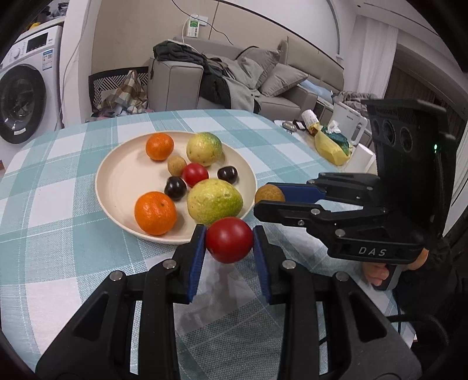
Quick check: is the red cherry tomato seen at (229,240) more than 1.6 centimeters wide? Yes or no?
Yes.
Which way along the image's horizontal axis does the cream plate seen at (117,175) need to go to meet the red cherry tomato seen at (229,240)? Reply with left or right.
Right.
Which direction on screen, down or up, brings the red cherry tomato seen at (229,240) to the cream plate seen at (117,175)?
Up.
